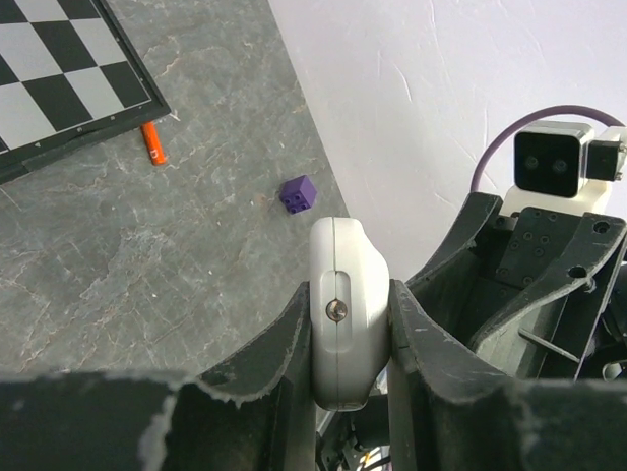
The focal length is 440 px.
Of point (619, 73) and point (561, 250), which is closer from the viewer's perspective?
point (561, 250)

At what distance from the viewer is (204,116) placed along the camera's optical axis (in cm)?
49.7

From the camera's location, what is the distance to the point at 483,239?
0.253m

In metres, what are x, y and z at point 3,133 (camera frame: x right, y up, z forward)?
(-0.185, 0.061, 0.282)

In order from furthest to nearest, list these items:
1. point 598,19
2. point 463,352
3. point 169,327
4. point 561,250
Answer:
1. point 598,19
2. point 169,327
3. point 561,250
4. point 463,352

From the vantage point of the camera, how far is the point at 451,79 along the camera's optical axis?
69.8cm

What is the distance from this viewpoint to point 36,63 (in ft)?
1.031

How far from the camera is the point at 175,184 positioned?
0.426 meters

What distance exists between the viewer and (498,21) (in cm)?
65.0

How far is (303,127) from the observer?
2.357 ft

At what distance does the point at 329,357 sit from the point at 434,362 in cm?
2.9

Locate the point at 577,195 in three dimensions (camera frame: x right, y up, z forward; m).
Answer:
(0.163, 0.024, 0.254)

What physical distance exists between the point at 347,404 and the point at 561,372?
0.153 m

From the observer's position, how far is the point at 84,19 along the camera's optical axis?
0.361 m

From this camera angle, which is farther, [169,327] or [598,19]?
[598,19]

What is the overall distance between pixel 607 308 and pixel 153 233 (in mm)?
352

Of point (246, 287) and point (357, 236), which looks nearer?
point (357, 236)

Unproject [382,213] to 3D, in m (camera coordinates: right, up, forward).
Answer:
(0.128, 0.041, 0.800)

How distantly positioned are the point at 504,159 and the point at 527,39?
185 millimetres

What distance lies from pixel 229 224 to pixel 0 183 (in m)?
0.227

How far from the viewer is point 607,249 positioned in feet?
0.668

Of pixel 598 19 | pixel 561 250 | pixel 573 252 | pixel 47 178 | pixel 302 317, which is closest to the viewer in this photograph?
pixel 302 317

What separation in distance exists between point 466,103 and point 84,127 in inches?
22.47
